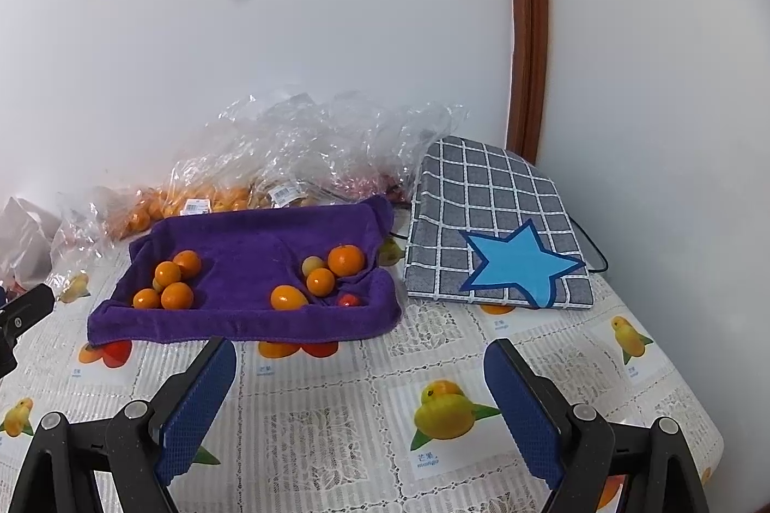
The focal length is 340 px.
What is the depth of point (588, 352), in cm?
28.7
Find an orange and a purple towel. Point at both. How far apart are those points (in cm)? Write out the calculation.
Orange: at (346, 260), depth ≈ 38.0 cm
Purple towel: at (249, 250), depth ≈ 45.1 cm
Gap in the image plane ≈ 13.9 cm
Depth gap = 45.1 − 38.0 = 7.1 cm
Distance = √(gap in the image plane² + depth gap²) = √(13.9² + 7.1²) = 15.6 cm
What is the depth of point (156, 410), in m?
0.067
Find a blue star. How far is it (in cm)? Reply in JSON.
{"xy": [515, 260], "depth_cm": 38.5}
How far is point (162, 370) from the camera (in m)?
0.294
